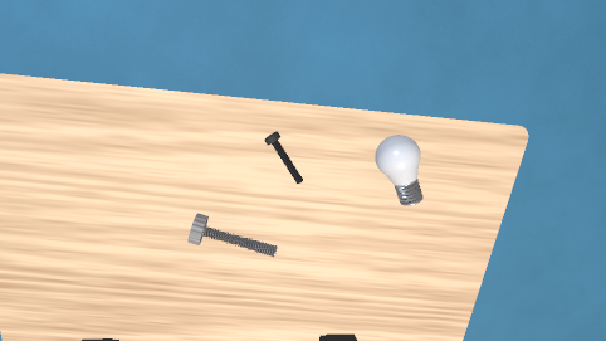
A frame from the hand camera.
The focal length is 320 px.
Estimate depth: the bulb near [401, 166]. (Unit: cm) 18.5 cm
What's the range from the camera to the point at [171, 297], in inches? 8.6 in
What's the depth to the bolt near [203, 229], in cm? 18.9 cm
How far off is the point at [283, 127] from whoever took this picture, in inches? 7.8 in
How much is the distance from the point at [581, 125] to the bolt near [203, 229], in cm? 23.9 cm
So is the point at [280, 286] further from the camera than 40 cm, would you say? no
